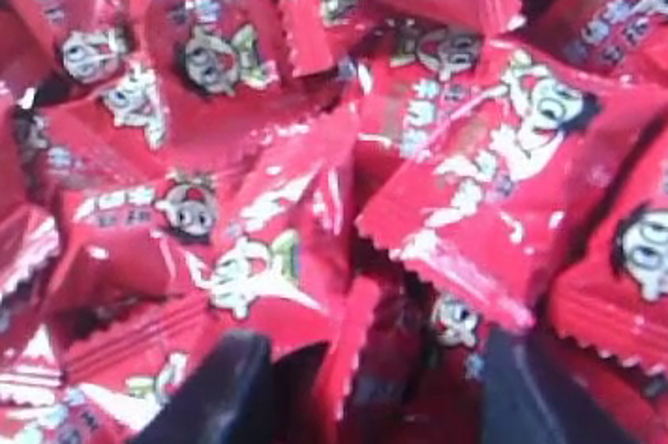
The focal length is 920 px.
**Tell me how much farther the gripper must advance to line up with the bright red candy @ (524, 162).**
roughly 16 millimetres

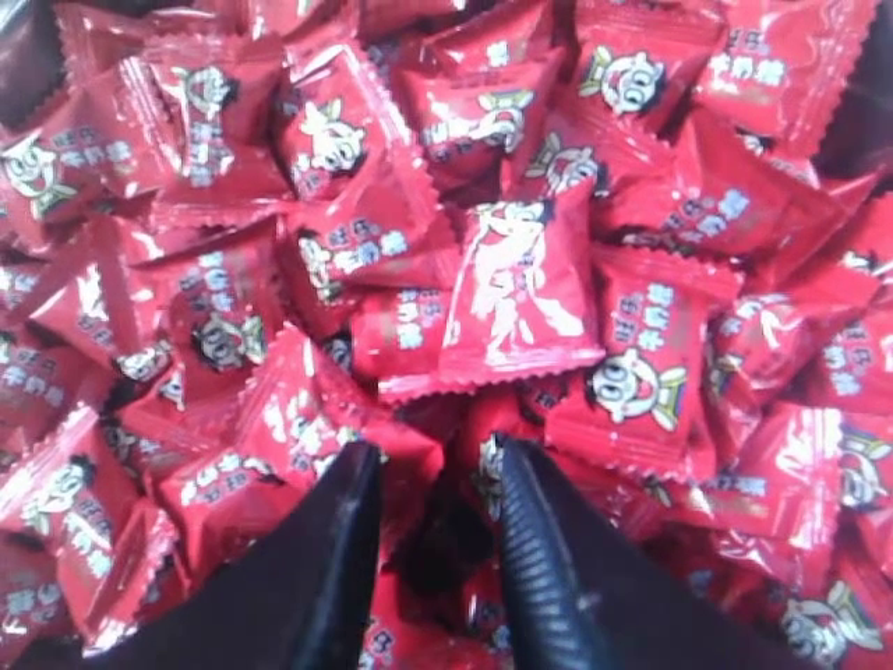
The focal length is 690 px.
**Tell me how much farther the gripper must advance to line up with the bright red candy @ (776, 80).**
roughly 31 millimetres

